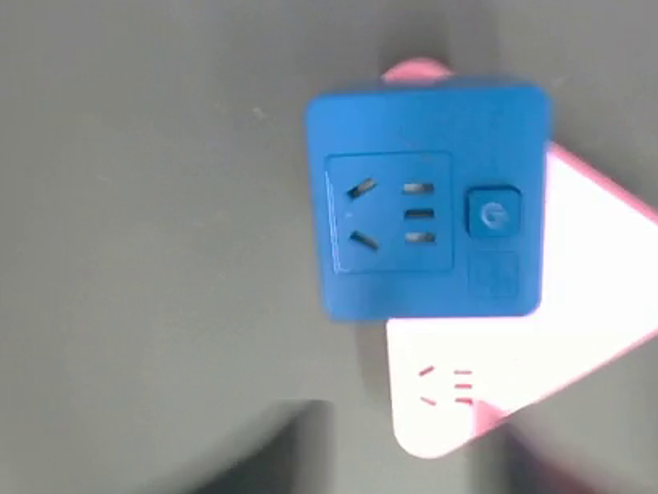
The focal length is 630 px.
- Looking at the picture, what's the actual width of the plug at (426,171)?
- 5.7 centimeters
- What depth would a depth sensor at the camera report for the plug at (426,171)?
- 15.4 centimeters
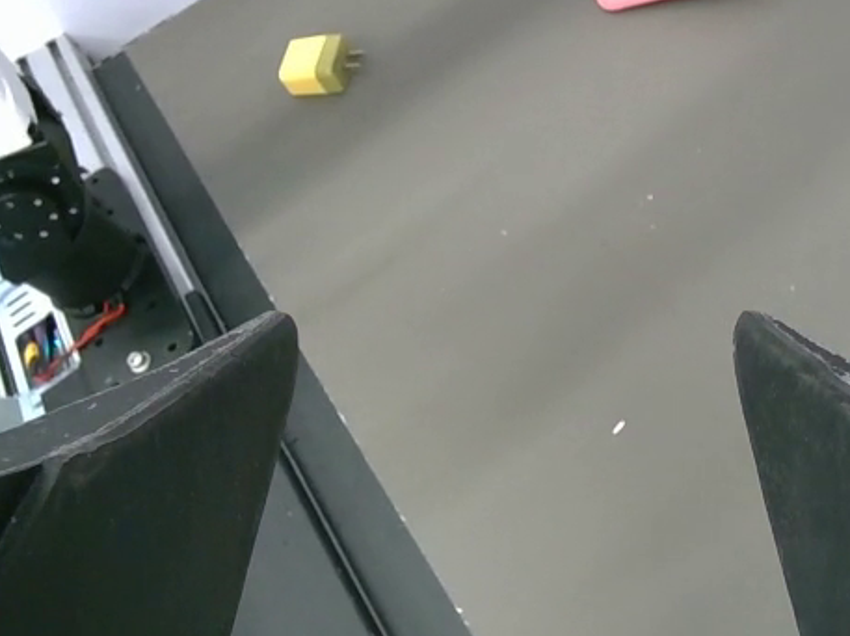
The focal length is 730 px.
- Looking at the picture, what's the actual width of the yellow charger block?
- 5.6 centimeters
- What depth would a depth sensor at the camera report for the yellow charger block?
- 53.6 centimeters
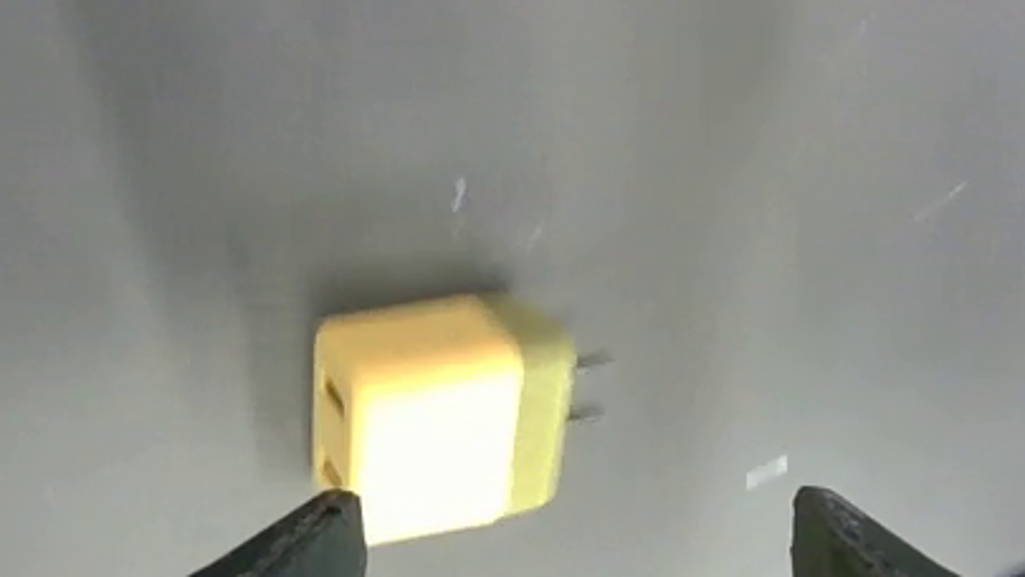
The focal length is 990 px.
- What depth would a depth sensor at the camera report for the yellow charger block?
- 18.1 centimeters
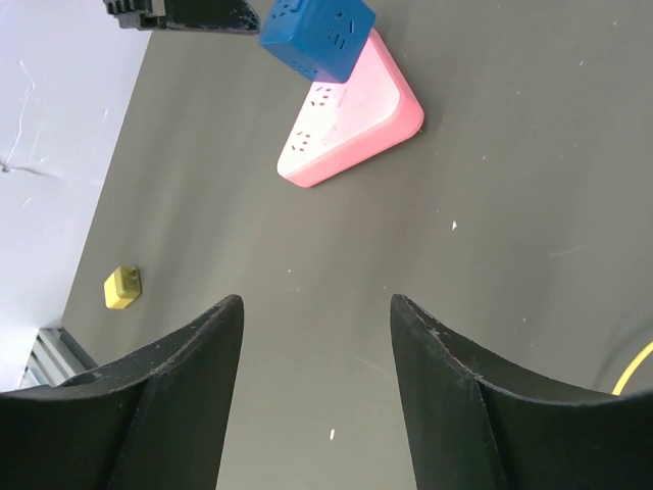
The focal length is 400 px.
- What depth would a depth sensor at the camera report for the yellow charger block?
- 50.3 centimeters
